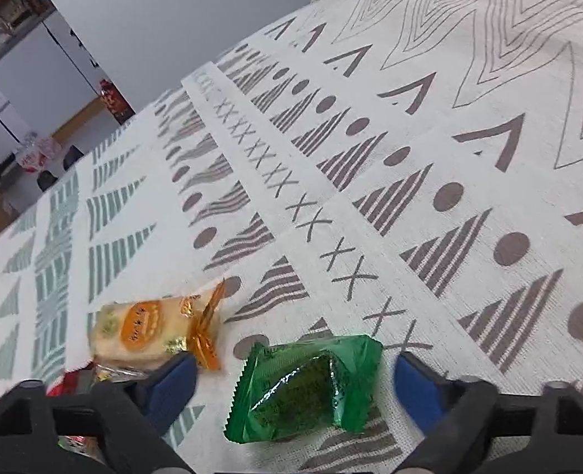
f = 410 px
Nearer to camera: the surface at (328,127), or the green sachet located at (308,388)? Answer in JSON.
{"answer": "green sachet located at (308,388)"}
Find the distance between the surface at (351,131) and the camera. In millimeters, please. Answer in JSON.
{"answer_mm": 264}
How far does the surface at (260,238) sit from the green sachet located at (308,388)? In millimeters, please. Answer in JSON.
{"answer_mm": 128}
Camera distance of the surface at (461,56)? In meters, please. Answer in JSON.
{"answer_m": 0.255}
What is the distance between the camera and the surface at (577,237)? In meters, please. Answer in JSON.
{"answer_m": 0.145}
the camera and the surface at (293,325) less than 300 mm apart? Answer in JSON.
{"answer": true}
